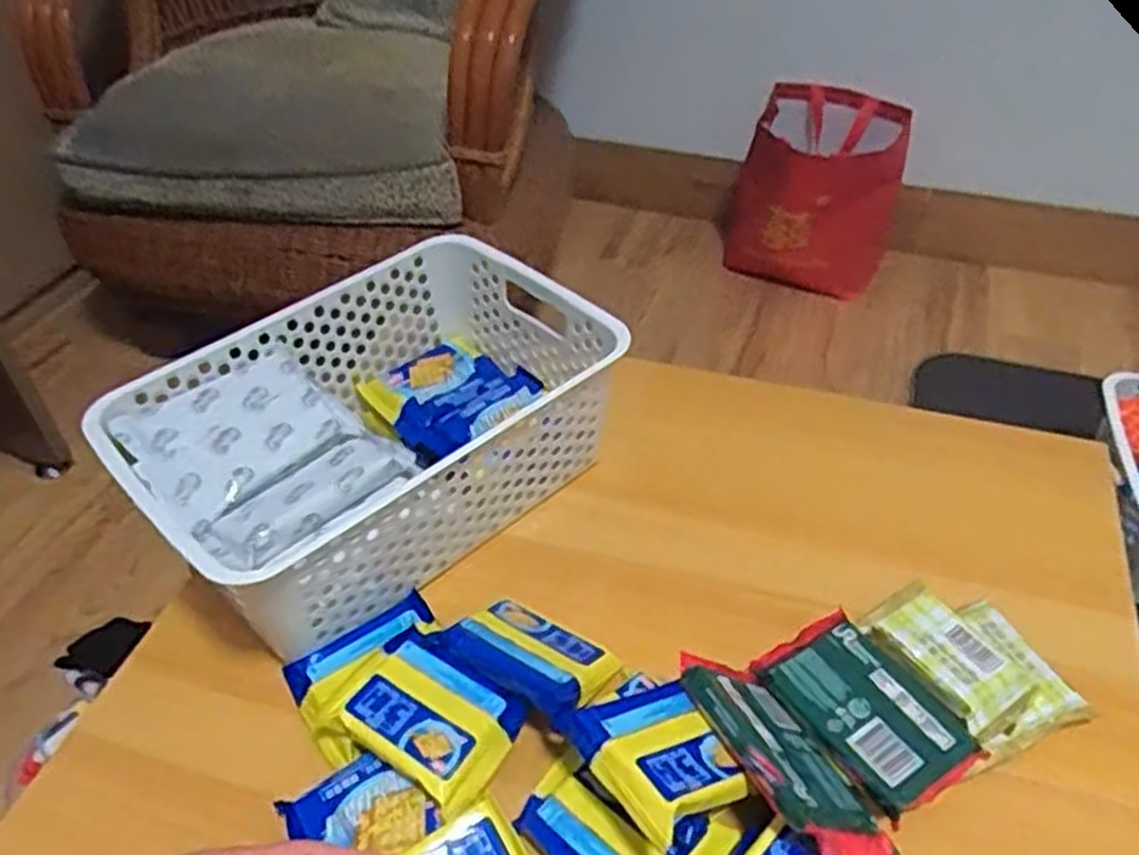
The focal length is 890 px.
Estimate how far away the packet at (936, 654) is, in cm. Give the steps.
Edge pixels: (889, 597), (1014, 718)
Real span ≈ 10.1 cm
Span in the image = √((1014 − 889)² + (718 − 597)²) = 174 px
Distance from the camera = focal length × real span / span in the image = 890 × 10.1 / 174 = 51.7 cm
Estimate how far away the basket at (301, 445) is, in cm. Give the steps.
Edge pixels: (166, 541), (616, 318)
Real span ≈ 34.4 cm
Span in the image = √((616 − 166)² + (541 − 318)²) = 502 px
Distance from the camera = focal length × real span / span in the image = 890 × 34.4 / 502 = 61.0 cm
